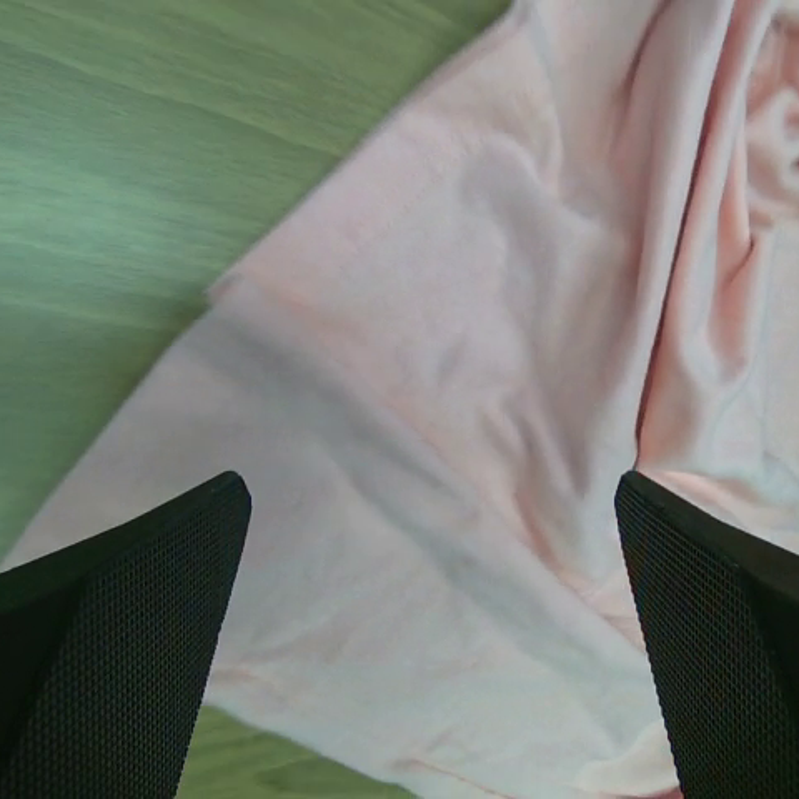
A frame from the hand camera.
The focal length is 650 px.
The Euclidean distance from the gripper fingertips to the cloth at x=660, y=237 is 0.163 m.
